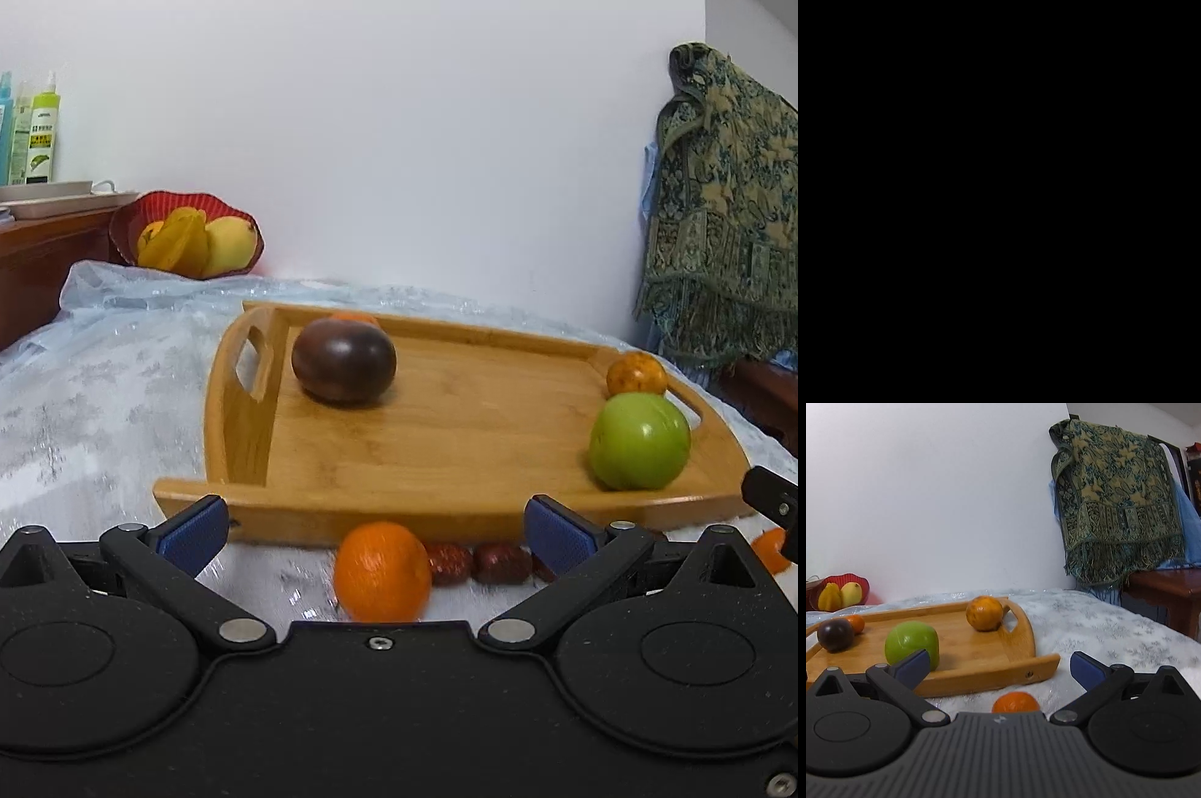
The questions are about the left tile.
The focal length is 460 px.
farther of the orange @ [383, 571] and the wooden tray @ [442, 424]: the wooden tray
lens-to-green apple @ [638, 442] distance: 21.1cm
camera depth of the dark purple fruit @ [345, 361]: 25.4cm
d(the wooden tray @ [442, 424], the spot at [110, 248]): 48.0cm
